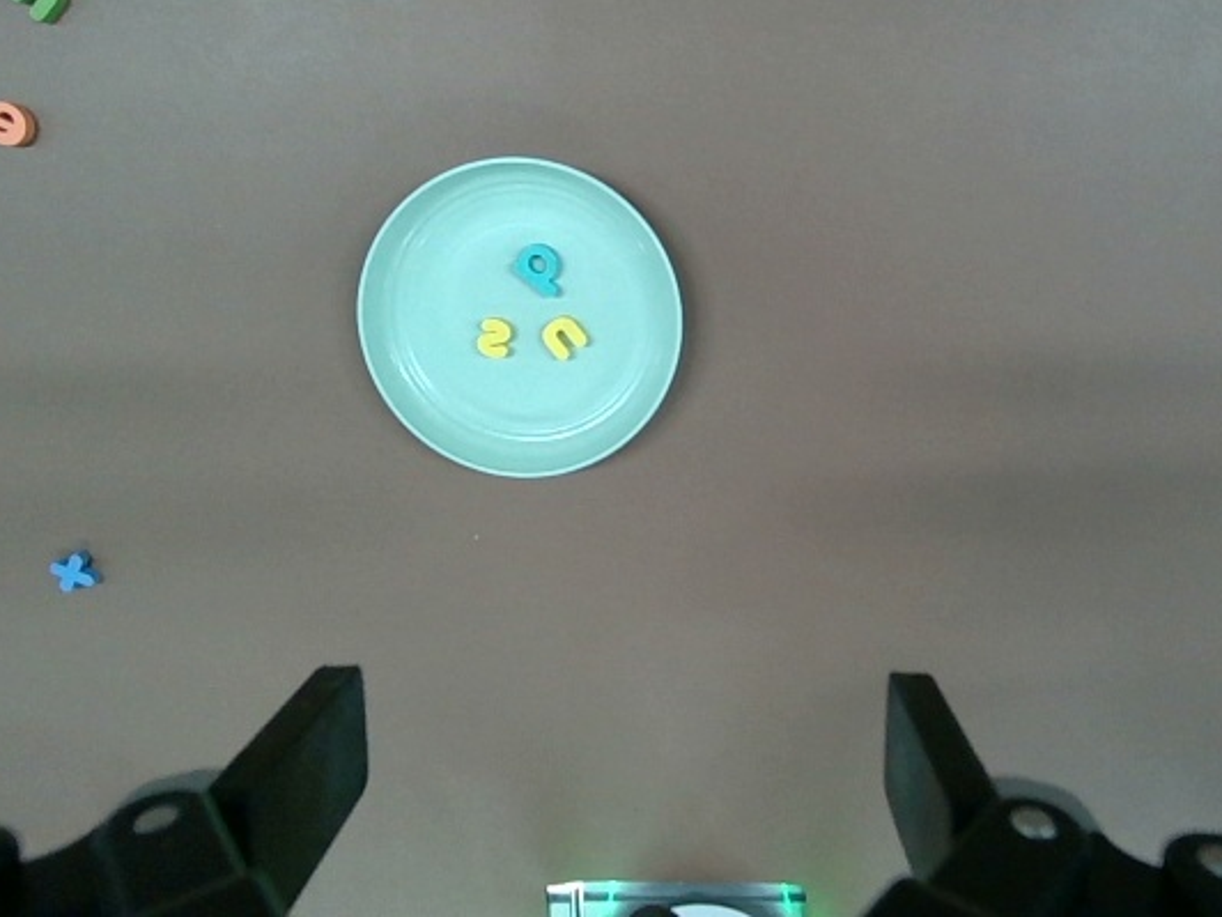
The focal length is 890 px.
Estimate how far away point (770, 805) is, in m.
0.66
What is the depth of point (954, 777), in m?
0.12
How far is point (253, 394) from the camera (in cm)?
58.3
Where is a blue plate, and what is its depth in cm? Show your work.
Location: (495, 237)
Opposite edges: (359, 318), (681, 318)
Apparent size = 681 - 359 = 322 px
Physical size ≈ 19.8 cm
Depth = focal length · physical size / apparent size = 890 · 19.8 / 322 = 54.7 cm
